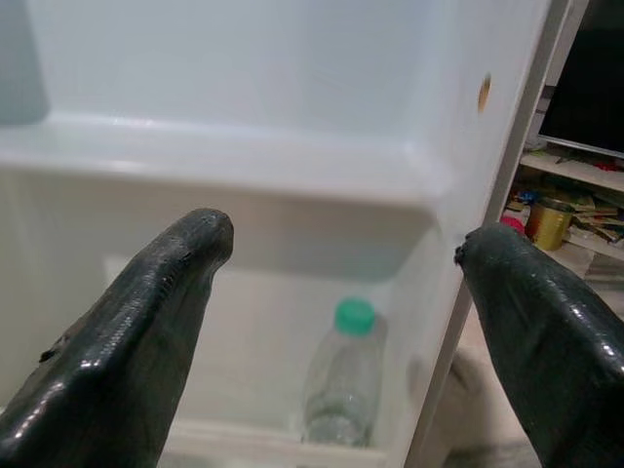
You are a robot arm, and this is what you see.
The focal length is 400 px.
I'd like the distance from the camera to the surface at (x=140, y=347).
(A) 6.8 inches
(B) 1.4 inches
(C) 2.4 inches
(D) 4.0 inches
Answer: C
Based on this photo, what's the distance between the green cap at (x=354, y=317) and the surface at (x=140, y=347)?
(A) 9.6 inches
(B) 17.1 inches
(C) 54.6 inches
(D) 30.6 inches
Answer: A
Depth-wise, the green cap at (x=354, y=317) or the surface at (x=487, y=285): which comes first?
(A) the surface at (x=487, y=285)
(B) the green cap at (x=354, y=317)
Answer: A
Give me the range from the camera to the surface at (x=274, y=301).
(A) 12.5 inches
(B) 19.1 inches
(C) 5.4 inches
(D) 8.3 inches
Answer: A
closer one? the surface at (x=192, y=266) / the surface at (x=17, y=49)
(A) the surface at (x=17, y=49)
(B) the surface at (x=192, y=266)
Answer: B
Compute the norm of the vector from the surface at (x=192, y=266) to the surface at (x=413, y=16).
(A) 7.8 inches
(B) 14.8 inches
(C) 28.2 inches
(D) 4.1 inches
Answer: A
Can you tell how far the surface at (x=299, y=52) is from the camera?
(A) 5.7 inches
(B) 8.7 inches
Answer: B
